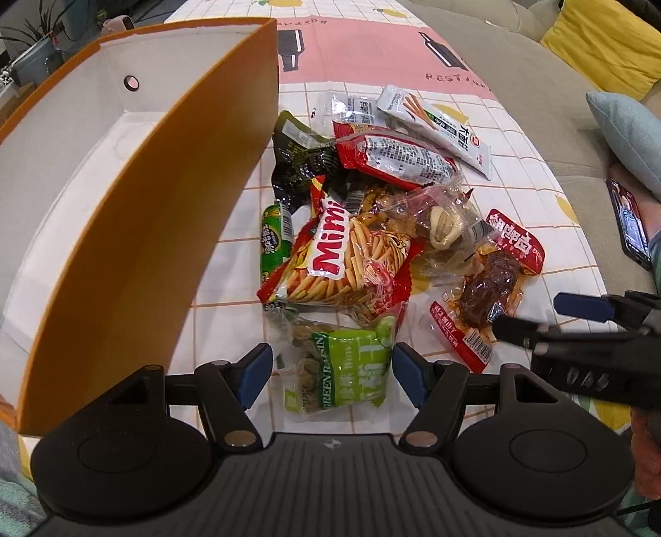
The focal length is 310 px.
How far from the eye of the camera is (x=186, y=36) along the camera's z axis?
188mm

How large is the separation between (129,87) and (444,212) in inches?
13.64

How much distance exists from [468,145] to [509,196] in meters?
0.066

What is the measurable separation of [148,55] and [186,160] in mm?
202

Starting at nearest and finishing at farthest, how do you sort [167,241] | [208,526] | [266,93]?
[208,526] → [167,241] → [266,93]

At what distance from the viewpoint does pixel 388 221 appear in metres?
0.196

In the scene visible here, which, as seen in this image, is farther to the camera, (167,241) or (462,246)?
(462,246)

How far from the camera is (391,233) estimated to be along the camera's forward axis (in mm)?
192

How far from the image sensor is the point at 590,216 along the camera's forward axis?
28.8 cm

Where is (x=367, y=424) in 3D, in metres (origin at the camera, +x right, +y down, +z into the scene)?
(0.021, 0.090, 0.173)

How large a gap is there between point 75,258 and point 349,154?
181 millimetres

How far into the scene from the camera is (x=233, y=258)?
21.1 centimetres

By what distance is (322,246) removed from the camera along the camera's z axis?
161 millimetres

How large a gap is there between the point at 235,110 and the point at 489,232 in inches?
7.27

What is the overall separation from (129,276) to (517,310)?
259 millimetres

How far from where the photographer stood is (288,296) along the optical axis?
0.156 metres

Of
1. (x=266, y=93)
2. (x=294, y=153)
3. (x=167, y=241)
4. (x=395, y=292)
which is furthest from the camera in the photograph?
(x=294, y=153)

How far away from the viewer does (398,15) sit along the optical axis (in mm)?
485

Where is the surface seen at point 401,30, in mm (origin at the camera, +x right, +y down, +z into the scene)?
(132, -467, 435)

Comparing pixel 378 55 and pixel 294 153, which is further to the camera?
pixel 378 55

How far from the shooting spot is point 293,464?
0.053 metres

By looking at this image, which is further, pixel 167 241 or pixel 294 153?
pixel 294 153

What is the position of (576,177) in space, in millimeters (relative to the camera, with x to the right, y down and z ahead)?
(344, -140, 318)
